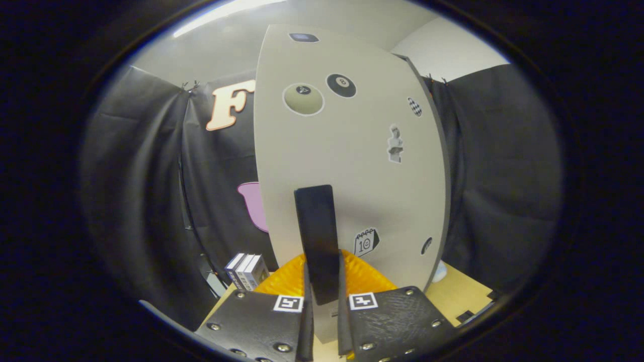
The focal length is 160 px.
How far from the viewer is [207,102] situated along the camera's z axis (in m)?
0.664

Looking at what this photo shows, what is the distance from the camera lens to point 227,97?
677 millimetres

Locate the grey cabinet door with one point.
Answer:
(351,166)

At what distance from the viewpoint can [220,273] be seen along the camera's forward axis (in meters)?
0.699

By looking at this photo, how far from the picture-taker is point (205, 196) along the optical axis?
2.265ft

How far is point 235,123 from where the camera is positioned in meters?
0.698

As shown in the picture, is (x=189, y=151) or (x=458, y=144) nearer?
(x=189, y=151)

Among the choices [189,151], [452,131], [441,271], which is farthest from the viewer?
[452,131]

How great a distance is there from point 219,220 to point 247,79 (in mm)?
922

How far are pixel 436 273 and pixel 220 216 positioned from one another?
3.579 feet

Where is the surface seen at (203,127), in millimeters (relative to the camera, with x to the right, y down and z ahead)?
(-681, -382, 675)

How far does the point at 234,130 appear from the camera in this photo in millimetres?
701

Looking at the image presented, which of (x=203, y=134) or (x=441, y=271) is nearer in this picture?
(x=441, y=271)

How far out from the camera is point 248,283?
1.511 feet

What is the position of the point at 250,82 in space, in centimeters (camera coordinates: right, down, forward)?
(-42.6, -68.7, 68.3)

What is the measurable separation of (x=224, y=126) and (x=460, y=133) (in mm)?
1527

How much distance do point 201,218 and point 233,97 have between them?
772 millimetres

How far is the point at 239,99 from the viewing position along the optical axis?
687 millimetres
